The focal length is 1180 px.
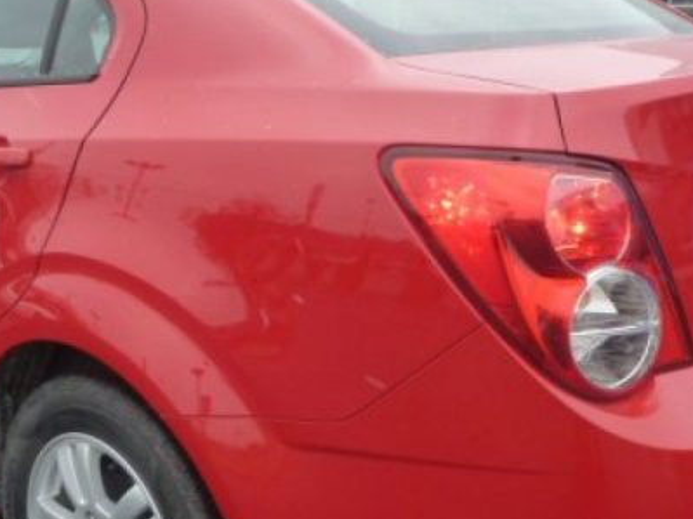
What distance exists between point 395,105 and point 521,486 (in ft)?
2.06

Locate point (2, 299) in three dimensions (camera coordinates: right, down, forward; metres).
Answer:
(-0.71, 0.08, 2.39)

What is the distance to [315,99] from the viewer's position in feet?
6.52

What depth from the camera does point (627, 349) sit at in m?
1.82

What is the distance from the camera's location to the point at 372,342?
1.85 m

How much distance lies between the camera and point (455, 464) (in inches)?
72.1

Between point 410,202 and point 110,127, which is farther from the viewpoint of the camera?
point 110,127

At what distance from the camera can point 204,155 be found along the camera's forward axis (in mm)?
2063

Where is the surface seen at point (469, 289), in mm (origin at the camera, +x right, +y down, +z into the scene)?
(184, 45, 1787)

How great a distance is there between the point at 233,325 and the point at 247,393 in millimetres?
117

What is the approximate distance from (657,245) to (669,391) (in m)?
0.22

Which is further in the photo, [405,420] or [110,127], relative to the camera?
[110,127]

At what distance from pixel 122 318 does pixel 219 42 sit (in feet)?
1.77

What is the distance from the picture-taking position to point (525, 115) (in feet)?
5.95

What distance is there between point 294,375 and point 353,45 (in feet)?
1.92

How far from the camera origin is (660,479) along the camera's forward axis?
69.4 inches

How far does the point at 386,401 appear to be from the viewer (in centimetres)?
186

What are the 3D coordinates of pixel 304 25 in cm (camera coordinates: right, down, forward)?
(-8, -42, 212)

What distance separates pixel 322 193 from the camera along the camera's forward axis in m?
1.90

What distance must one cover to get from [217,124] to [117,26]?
0.42m
